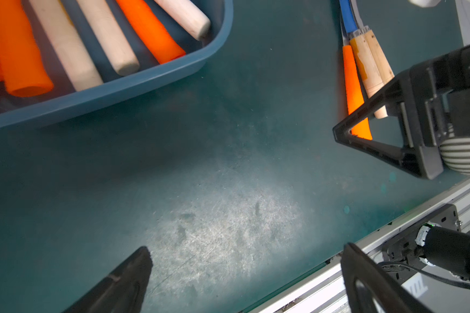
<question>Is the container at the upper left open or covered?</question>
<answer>It is open.</answer>
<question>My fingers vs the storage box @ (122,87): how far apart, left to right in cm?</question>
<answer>9 cm to the left</answer>
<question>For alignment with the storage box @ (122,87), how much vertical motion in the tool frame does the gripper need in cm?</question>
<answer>7 cm up</answer>
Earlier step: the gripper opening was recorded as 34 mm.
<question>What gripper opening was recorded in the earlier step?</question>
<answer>34 mm</answer>
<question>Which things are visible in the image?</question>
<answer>A blue-grey container of orange and beige rods, a black gripper-like device, tools with orange and beige handles, and a metal rail are visible on or beside a dark green surface.</answer>
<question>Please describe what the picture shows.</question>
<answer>The picture shows a dark green work surface seen from above, with a container of orange and beige cylindrical pieces at the upper left and a black mechanical device near similar orange and beige pieces at the right.</answer>
